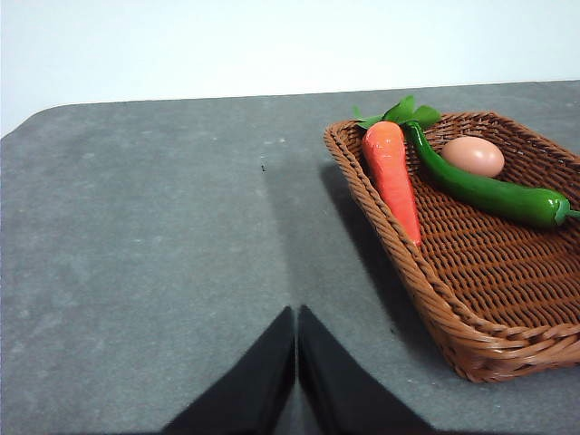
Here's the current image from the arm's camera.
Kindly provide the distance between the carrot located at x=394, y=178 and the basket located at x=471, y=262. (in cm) 9.1 cm
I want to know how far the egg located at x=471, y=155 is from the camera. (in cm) 40.0 cm
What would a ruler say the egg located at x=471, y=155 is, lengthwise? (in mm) 58 mm
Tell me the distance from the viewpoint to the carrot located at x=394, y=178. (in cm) 35.0 cm
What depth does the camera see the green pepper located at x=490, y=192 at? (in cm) 35.6 cm
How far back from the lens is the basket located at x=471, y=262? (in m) 0.314 m
